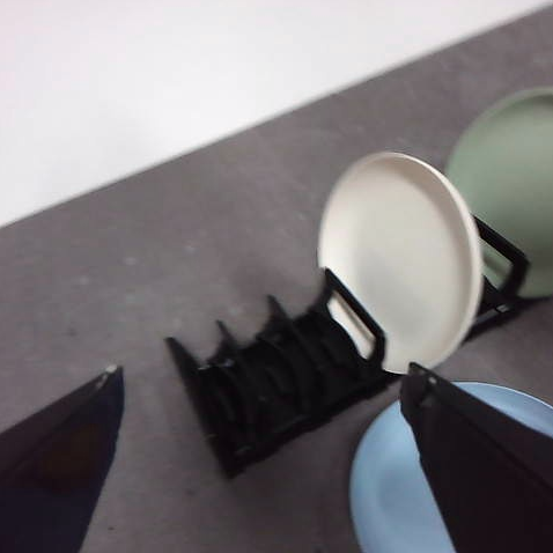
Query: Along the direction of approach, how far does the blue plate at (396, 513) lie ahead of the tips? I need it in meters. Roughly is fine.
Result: Looks like 0.22 m.
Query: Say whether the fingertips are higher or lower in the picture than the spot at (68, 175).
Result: In the picture, the fingertips appear lower than the spot at (68, 175).
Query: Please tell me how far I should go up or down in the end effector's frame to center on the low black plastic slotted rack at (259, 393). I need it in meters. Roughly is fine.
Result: You'd move 0.22 m down.
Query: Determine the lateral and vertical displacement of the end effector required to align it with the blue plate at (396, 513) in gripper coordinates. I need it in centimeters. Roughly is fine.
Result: You'd move 11 cm right and 26 cm down.
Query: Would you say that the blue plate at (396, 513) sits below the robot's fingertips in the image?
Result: Yes.
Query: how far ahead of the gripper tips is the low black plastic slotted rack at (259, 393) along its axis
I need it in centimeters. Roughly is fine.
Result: 32 cm or so.
